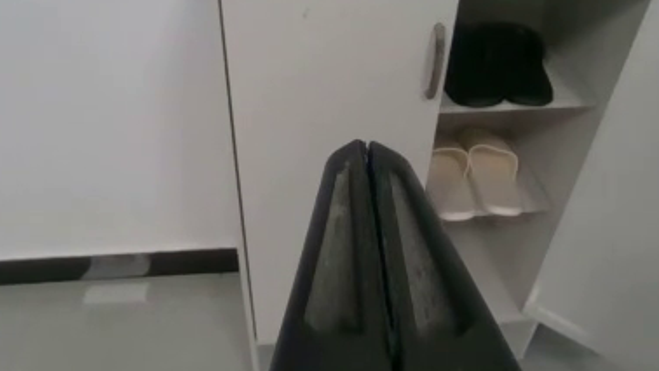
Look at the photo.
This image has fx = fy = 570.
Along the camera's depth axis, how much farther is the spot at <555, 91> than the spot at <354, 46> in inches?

Around 6.1 inches

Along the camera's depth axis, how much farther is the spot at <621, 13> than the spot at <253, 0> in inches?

Around 5.0 inches

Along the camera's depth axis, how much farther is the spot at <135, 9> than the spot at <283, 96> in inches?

Around 7.1 inches

